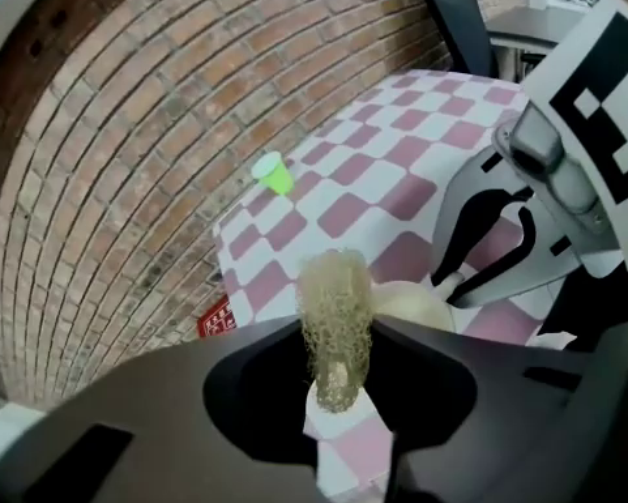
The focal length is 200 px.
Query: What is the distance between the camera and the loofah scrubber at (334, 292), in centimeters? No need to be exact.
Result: 9 cm
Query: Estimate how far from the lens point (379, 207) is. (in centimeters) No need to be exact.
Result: 30 cm
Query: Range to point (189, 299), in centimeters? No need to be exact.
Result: 67 cm
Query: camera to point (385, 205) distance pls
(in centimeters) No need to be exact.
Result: 29 cm
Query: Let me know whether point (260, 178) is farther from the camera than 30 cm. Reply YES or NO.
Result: YES
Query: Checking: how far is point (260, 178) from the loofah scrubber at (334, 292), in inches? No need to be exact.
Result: 14 in
